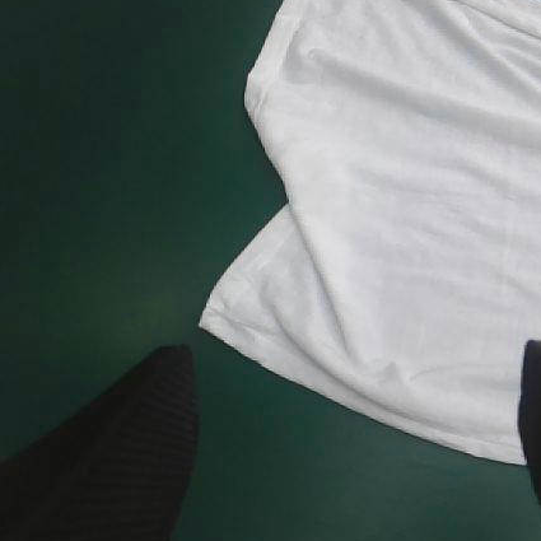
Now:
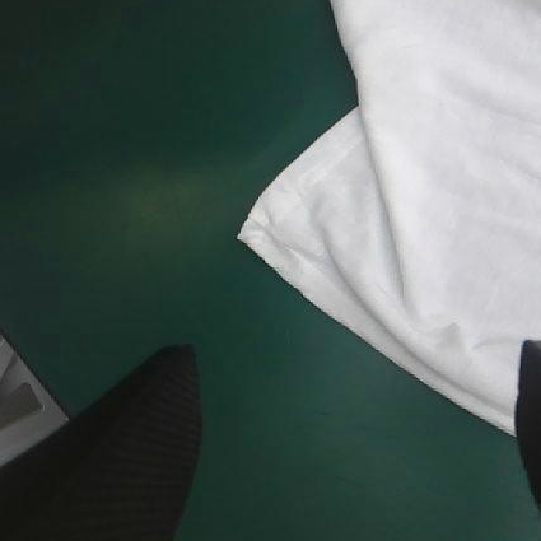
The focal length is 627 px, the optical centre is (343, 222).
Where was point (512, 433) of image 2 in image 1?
[456, 449]
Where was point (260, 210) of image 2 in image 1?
[216, 298]
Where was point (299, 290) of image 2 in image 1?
[257, 362]
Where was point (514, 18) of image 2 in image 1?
[400, 118]
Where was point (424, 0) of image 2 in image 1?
[329, 116]
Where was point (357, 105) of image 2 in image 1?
[286, 201]
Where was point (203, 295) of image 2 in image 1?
hidden
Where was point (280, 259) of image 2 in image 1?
[238, 337]
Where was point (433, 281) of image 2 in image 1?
[369, 332]
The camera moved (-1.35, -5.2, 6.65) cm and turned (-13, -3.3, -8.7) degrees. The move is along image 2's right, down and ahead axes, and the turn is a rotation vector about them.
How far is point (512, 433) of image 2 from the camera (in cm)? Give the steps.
In image 1: (456, 449)
Lens distortion: small
Without the rotation = (456, 449) rotated by (13, 3.3, 8.7) degrees = (463, 316)
Parallax in y = 316 - 433 = -117 px
Pixels from centre = 316 - 222 = 94 px
Depth = (focal length * move down - pixels from centre * move ahead) / parallax = (627 * (-5.2) - 94 * 6.65) / (-117) = (-3260.4 - 625.1) / (-117) = -3885.5 / (-117) = 33.2 cm
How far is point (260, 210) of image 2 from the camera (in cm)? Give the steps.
In image 1: (216, 298)
Lens distortion: small
Without the rotation = (216, 298) rotated by (13, 3.3, 8.7) degrees = (254, 138)
Parallax in y = 138 - 210 = -72 px
Pixels from centre = 138 - 222 = -84 px
Depth = (focal length * move down - pixels from centre * move ahead) / parallax = (627 * (-5.2) - (-84) * 6.65) / (-72) = (-3260.4 - (-558.6)) / (-72) = -2701.8 / (-72) = 37.5 cm
